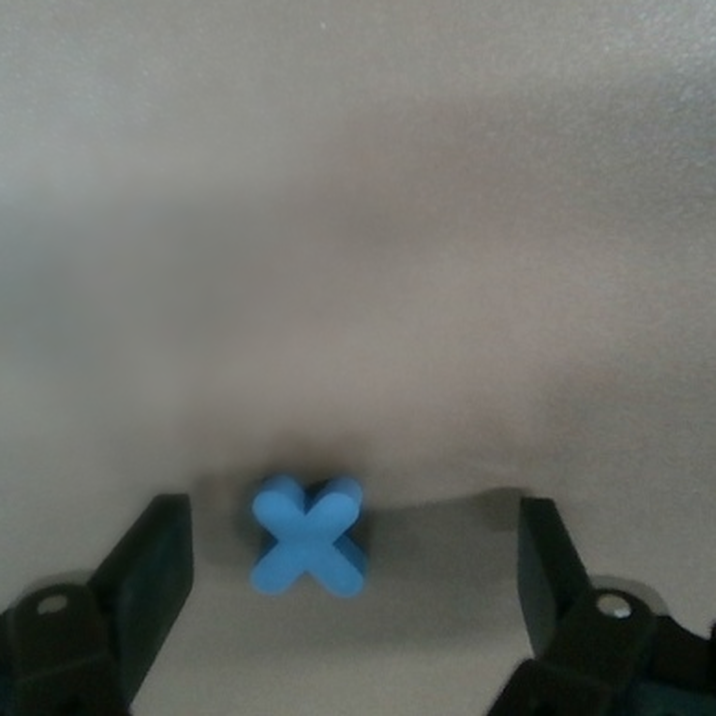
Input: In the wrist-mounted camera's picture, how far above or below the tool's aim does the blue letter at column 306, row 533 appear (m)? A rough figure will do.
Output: 0.01 m up.
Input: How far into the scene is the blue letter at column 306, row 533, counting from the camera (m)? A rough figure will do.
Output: Roughly 0.15 m.
